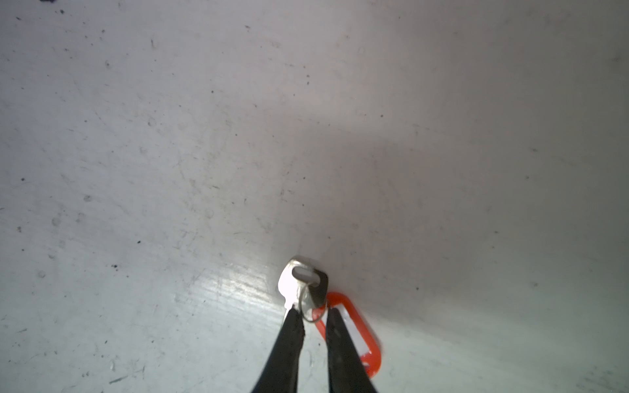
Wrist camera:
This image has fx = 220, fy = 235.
Is the key at (x=296, y=282) beyond where the jaws end up after a 2in advance along their pointing direction?
=> no
How far laterally do the gripper fingers have to travel to be aligned with the key at (x=296, y=282)? Measure in inches. Digits only. Count right as positive.
=> -0.3
